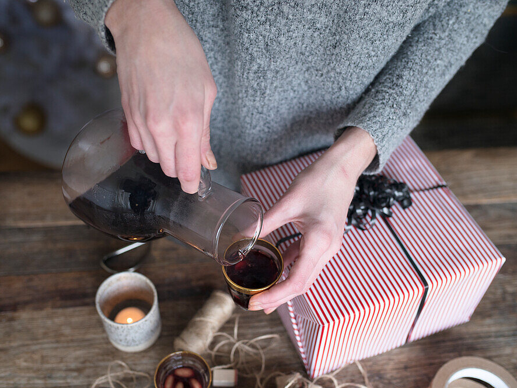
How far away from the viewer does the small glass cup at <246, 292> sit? around 61.0 centimetres
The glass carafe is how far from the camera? around 56.1 centimetres
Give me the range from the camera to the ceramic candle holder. around 74.4 centimetres
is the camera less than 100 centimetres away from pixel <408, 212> yes
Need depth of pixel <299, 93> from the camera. around 71.1 centimetres
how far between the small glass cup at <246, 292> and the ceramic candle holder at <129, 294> around 19.6 centimetres
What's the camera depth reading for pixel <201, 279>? around 78.4 centimetres
